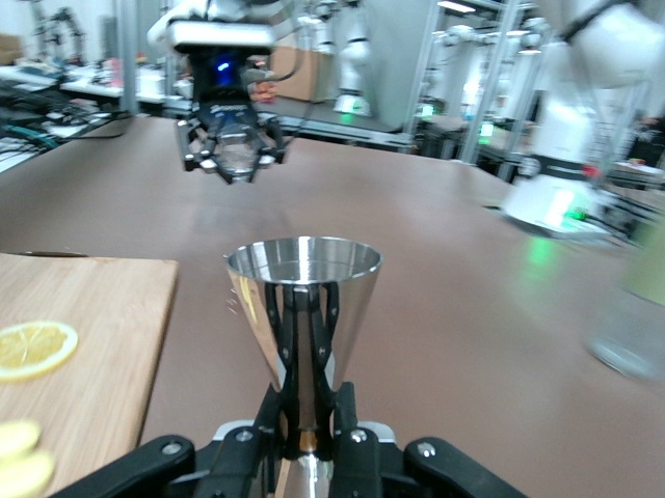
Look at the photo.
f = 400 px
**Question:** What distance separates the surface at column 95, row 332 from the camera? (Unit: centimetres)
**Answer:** 30.9 centimetres

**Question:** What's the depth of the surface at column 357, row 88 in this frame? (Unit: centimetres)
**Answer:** 263.0 centimetres

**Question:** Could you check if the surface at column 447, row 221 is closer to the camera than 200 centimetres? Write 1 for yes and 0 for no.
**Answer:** 1

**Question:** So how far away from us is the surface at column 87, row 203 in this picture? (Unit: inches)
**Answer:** 22.7 inches

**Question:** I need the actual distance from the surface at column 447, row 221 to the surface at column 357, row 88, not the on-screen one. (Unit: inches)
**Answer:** 82.1 inches

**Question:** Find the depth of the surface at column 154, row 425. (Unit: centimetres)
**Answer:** 26.4 centimetres

